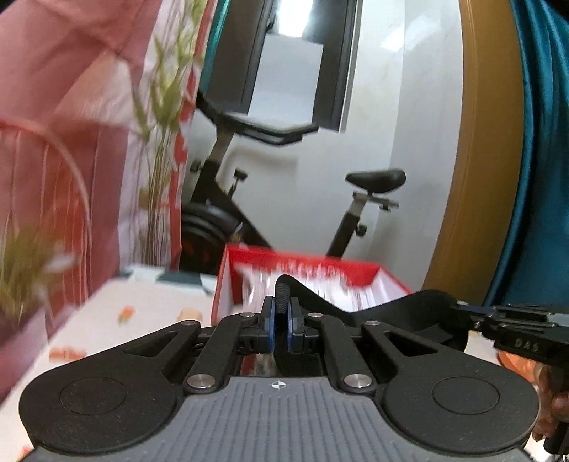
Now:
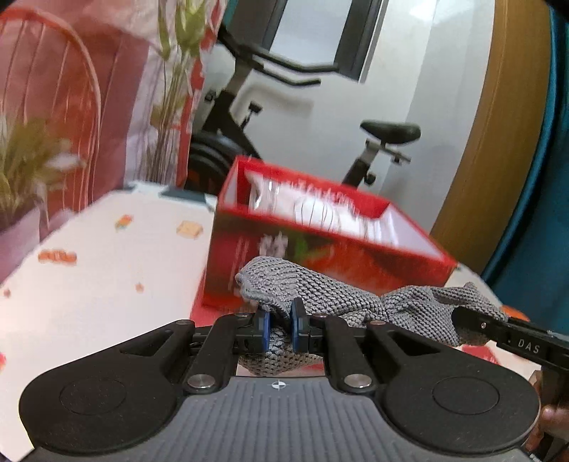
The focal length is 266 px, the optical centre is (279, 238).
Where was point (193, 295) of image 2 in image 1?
hidden
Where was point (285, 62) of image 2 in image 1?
[264, 128]
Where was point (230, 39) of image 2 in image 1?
[209, 108]
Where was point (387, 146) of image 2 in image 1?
[374, 195]
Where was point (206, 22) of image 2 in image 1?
[182, 94]
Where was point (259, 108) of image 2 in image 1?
[244, 175]
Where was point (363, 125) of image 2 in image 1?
[348, 178]
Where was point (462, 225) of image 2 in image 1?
[456, 263]
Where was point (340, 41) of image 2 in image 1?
[316, 91]
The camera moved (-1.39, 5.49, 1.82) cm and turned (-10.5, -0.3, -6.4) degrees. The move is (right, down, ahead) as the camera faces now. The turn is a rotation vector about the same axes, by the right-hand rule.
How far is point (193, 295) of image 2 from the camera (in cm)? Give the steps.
Match in image 1: hidden, so can't triangulate
Estimated depth: about 29.9 cm
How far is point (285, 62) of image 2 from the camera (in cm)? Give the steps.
Match in image 1: (264, 128)
Lens distortion: too large to triangulate
Estimated depth: about 62.4 cm
